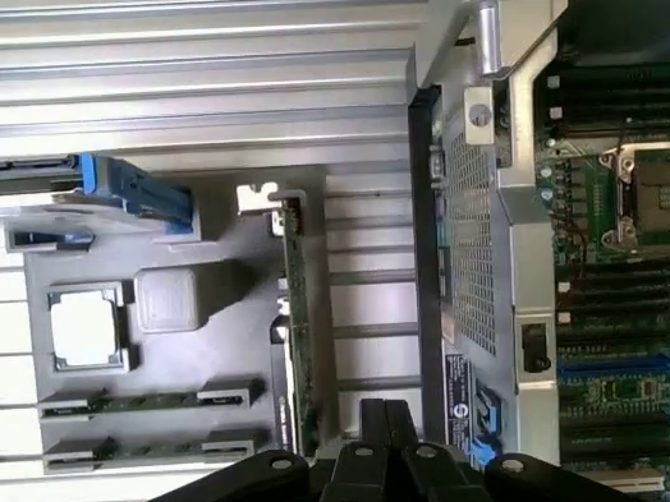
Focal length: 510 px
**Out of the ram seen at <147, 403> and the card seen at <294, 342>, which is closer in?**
the card

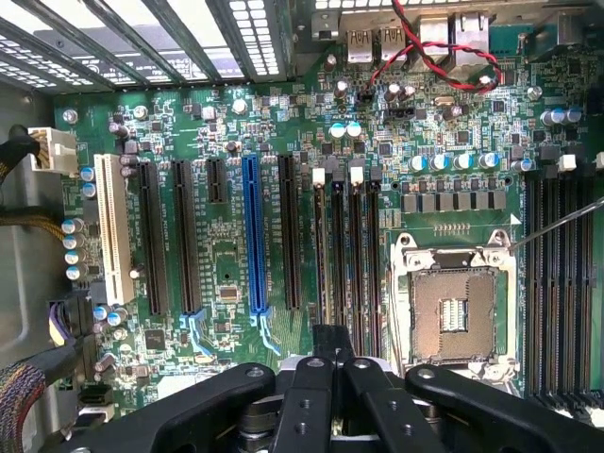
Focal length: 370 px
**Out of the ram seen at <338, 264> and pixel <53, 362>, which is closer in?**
pixel <53, 362>

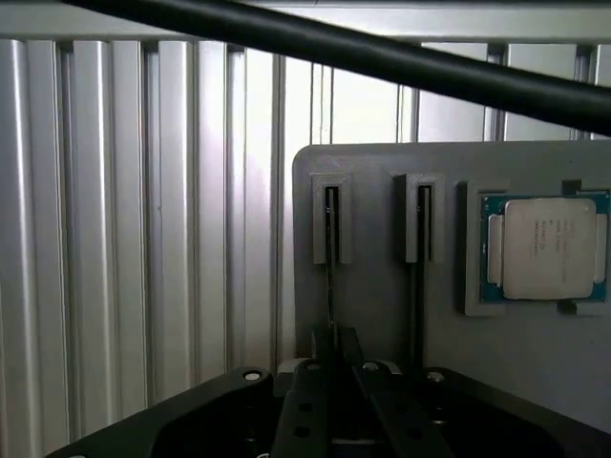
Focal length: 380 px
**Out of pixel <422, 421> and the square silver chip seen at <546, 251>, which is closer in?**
pixel <422, 421>

